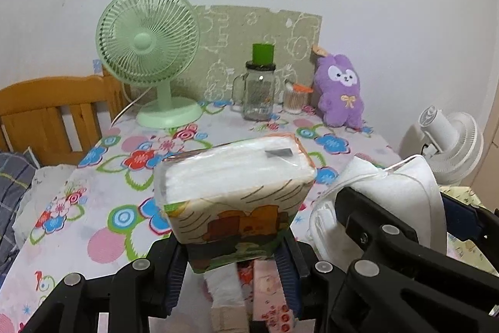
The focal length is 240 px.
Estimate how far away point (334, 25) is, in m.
0.56
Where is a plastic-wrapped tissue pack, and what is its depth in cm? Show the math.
Location: (236, 187)
Opposite edges: (166, 219), (314, 183)
Apparent size = √((314 - 166)² + (219 - 183)²) = 152 px
Real size ≈ 4.9 cm
Depth = focal length · real size / apparent size = 240 · 4.9 / 152 = 7.7 cm
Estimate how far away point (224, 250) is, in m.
0.09
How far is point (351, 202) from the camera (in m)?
0.10
